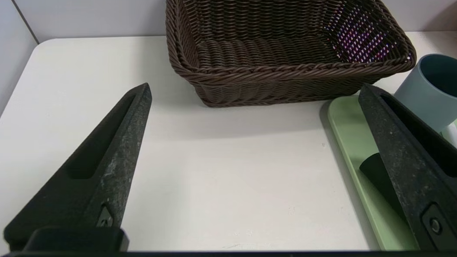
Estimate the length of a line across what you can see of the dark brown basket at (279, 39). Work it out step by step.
Physical size ≈ 29.5 cm
Edges: (167, 43), (402, 31)
Apparent size = √((402 − 167)² + (43 − 31)²) = 235 px
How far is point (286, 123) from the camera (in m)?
0.376
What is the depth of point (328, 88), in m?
0.364
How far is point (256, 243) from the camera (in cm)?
28.1
